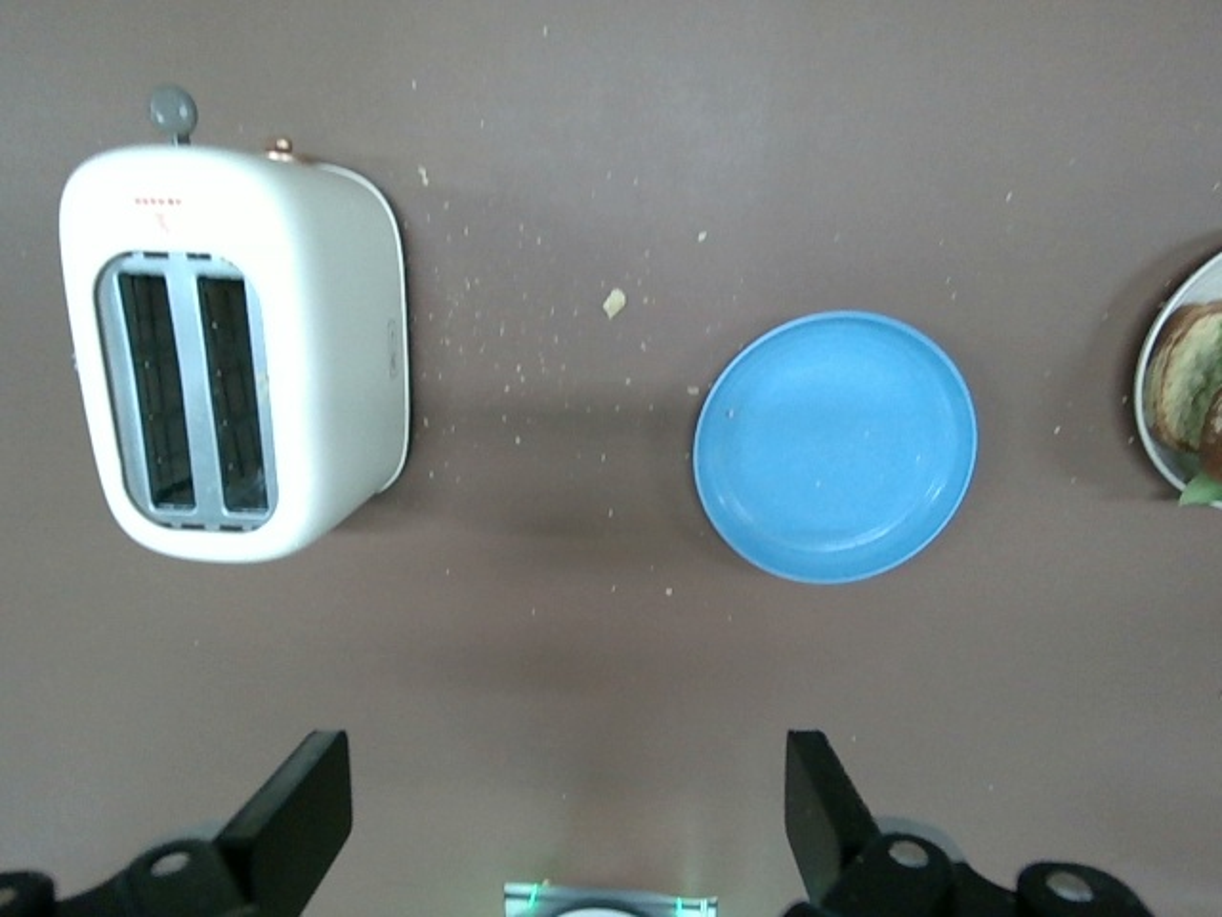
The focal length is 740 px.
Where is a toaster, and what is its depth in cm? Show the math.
Location: (235, 285)
Edges: (224, 150), (256, 559)
Apparent size = sqrt((256 - 224)**2 + (559 - 150)**2) = 410 px
Actual size ~ 21.3 cm
Distance = focal length * actual size / apparent size = 740 * 21.3 / 410 = 38.4 cm
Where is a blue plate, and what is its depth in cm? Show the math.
Location: (833, 457)
Edges: (694, 447), (976, 447)
Apparent size = 976 - 694 = 282 px
Actual size ~ 19.8 cm
Distance = focal length * actual size / apparent size = 740 * 19.8 / 282 = 52.0 cm
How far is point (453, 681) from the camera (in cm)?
61.7
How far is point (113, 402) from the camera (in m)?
0.389
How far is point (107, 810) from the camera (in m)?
0.674
